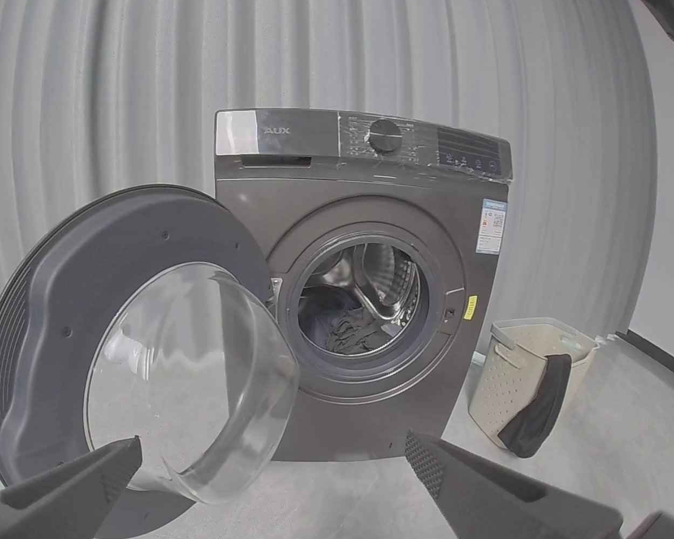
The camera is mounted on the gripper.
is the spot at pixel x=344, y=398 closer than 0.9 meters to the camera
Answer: yep
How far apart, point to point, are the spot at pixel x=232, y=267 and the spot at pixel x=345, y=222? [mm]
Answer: approx. 245 millimeters
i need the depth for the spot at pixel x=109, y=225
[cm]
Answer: approx. 17.5 centimeters
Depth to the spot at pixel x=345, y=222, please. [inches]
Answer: approx. 20.8 inches
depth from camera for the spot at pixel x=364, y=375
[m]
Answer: approx. 0.625 meters
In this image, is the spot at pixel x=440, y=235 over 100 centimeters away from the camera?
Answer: nope
